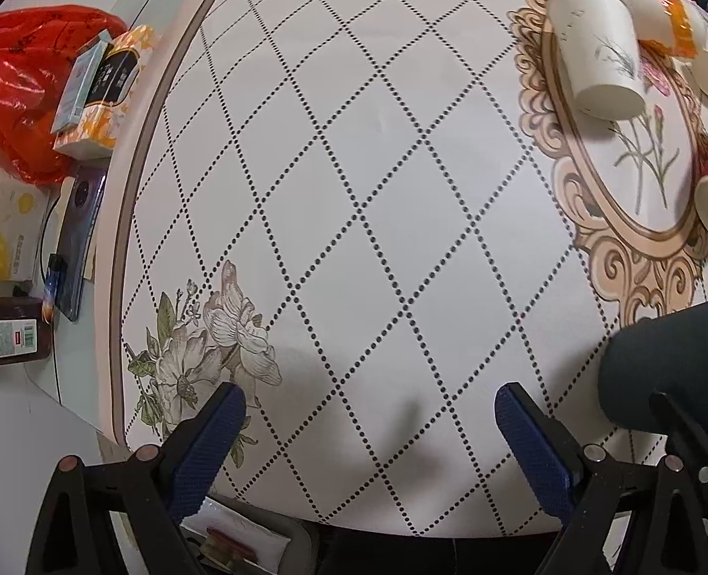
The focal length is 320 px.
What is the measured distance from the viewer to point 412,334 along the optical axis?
0.179 m

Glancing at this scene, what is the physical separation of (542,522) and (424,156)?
0.265 metres

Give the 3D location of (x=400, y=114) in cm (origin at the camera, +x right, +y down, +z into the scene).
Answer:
(2.8, -11.0, 18.3)

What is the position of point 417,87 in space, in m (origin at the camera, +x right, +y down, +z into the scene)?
(0.040, -0.132, 0.181)

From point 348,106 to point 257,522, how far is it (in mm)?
669

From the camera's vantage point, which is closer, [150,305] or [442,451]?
[442,451]

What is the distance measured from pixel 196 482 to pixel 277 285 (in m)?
0.137

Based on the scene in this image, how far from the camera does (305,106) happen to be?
0.195 meters

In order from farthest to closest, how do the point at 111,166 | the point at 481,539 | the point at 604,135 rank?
the point at 111,166
the point at 481,539
the point at 604,135

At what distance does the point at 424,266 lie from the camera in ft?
0.587

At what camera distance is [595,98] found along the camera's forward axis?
0.436 ft

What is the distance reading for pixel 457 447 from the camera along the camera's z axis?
0.172m

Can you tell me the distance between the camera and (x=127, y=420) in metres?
0.222

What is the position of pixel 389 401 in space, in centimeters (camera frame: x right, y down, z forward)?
(2.1, 6.7, 18.0)

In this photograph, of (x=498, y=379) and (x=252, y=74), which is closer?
(x=498, y=379)

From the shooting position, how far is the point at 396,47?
0.184 meters

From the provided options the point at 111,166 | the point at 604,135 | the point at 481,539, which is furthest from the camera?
the point at 111,166

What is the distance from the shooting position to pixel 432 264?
7.01 inches

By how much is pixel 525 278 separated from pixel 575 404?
0.089 m

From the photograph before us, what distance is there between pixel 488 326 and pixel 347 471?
12.6 cm

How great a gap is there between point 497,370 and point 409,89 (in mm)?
185

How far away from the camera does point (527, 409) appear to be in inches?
3.38
